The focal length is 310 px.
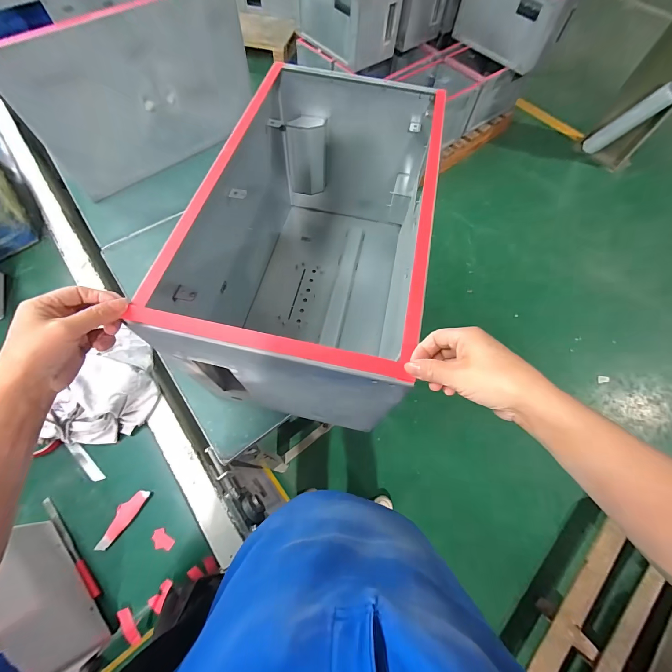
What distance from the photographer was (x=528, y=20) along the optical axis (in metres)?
1.602

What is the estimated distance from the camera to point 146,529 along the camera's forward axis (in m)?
0.491

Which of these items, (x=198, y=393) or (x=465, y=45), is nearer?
(x=198, y=393)

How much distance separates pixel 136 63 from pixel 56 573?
993 millimetres

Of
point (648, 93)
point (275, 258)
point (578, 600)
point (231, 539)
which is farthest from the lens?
point (648, 93)

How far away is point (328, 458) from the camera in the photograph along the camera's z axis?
1.221m

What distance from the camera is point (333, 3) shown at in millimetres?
1537

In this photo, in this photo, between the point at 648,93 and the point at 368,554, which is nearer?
the point at 368,554

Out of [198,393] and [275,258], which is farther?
[275,258]

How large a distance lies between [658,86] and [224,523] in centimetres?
288.3

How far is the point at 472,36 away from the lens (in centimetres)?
182.2

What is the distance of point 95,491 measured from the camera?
0.522 metres

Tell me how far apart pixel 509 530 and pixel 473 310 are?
41.16 inches

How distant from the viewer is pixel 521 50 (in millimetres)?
1668

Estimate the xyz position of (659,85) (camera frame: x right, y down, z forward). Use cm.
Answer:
(180.7, -139.9, 170.8)

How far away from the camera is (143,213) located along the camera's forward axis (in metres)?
0.799

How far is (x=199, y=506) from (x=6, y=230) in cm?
75.7

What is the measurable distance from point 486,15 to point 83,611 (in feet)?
9.179

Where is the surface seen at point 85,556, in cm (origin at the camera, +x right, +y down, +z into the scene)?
(-38.9, 34.3, 47.6)

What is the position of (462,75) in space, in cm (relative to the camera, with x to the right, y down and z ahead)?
(77.7, -159.8, 188.1)

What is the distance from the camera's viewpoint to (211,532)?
1.592 ft

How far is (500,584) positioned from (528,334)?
1064 mm

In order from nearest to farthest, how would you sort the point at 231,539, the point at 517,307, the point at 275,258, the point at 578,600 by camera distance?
the point at 231,539
the point at 275,258
the point at 578,600
the point at 517,307
